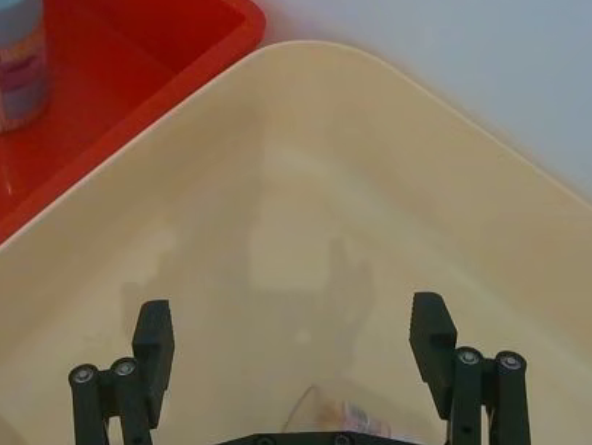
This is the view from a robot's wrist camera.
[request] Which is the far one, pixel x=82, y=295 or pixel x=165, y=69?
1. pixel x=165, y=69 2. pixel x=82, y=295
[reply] 1
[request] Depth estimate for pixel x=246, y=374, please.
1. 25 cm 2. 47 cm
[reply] 1
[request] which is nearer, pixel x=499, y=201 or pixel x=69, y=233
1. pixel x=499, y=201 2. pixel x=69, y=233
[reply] 2
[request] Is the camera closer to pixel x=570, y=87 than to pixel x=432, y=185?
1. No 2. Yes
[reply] 2
